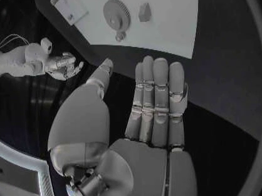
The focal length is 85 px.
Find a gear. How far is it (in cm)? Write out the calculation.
Position in the image: (116, 15)
Endpoints: (109, 0), (124, 30)
Span in the image = √((124 - 109)² + (30 - 0)²) = 34 px
Real span ≈ 5.7 cm
Distance from the camera = focal length × real span / span in the image = 85 × 5.7 / 34 = 14.2 cm
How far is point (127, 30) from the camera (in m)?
0.169
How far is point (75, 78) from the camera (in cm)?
123.2
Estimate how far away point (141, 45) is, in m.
0.184
